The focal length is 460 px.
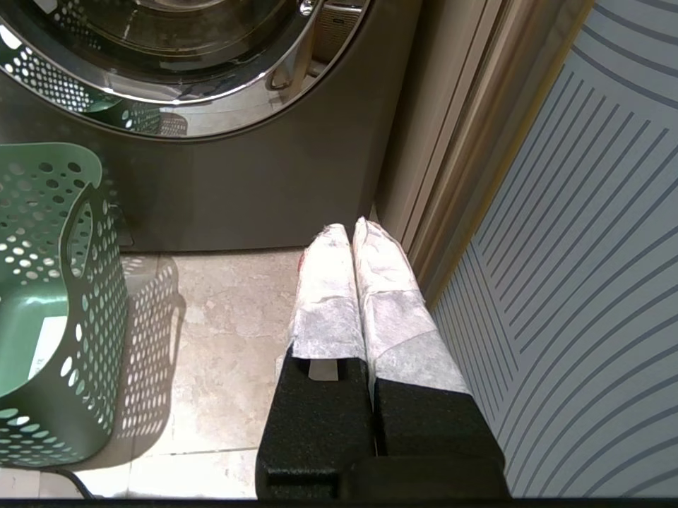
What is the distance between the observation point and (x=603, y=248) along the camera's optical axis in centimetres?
27.4

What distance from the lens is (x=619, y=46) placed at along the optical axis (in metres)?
0.25

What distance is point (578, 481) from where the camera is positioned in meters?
0.30

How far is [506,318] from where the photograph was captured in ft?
1.25

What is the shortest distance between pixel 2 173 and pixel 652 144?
0.76 meters

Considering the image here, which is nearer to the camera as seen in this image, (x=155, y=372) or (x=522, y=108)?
(x=522, y=108)

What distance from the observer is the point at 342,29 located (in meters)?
0.58

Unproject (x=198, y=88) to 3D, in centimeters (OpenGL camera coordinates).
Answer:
(-19.2, 22.5, -60.8)

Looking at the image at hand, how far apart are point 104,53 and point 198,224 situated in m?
0.32

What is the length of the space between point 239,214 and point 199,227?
77mm

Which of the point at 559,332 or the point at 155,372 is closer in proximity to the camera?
the point at 559,332

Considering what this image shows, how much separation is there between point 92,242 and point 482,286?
45.9 centimetres

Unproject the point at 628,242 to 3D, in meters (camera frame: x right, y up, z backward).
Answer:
(0.157, 0.006, -0.255)

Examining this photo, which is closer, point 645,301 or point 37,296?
point 645,301

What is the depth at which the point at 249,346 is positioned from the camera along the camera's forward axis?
0.81 metres

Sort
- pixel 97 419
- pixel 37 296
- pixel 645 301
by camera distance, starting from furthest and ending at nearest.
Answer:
pixel 37 296 → pixel 97 419 → pixel 645 301

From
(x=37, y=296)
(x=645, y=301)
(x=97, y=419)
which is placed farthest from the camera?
(x=37, y=296)

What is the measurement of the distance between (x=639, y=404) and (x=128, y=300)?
0.80m

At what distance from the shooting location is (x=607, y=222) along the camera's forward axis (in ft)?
0.88

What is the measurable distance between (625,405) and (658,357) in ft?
0.13

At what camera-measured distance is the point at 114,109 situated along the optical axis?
0.60 metres

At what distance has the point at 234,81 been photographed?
2.007 ft

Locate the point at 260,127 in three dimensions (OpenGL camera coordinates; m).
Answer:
(-0.115, 0.187, -0.666)
